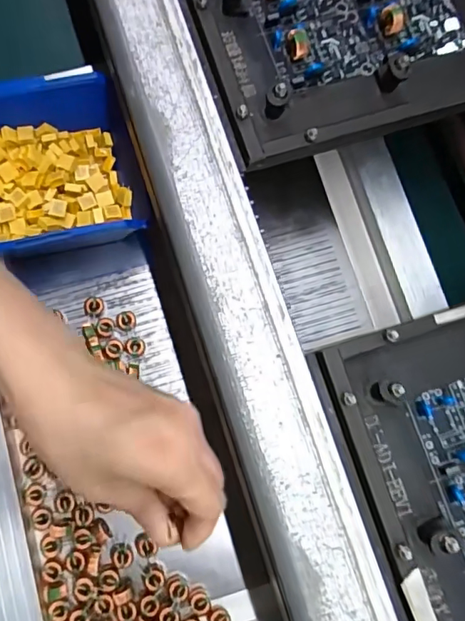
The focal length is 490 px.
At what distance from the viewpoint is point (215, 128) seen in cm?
29.7

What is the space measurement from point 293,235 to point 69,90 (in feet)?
0.668

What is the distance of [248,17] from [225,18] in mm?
16

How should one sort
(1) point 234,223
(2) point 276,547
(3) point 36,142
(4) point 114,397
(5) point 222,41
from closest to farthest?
(4) point 114,397, (2) point 276,547, (1) point 234,223, (5) point 222,41, (3) point 36,142

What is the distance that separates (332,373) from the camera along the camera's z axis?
0.279 m

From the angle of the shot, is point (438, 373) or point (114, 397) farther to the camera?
point (438, 373)

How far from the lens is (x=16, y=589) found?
33.0 centimetres

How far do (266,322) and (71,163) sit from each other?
0.700 ft

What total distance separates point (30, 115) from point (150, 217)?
12.5 centimetres

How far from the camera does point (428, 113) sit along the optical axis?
31.5 cm

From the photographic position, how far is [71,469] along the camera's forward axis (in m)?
0.217

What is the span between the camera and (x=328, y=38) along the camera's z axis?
32.7 cm

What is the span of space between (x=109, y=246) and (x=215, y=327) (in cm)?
16.4

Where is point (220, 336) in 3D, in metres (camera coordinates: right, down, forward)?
(-0.007, 0.014, 0.269)

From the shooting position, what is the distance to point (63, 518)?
342 millimetres

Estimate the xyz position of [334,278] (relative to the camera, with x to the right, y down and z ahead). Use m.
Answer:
(0.080, -0.026, 0.406)

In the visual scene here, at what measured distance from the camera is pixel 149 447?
0.703 feet

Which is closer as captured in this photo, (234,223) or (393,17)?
(234,223)

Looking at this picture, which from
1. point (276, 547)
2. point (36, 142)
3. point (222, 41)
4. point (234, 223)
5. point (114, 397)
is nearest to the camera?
point (114, 397)

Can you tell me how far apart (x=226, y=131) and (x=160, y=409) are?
0.599 ft

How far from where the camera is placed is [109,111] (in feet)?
1.234

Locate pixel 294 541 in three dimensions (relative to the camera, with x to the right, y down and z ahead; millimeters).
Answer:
(30, 116, 253)

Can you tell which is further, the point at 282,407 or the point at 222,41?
the point at 222,41
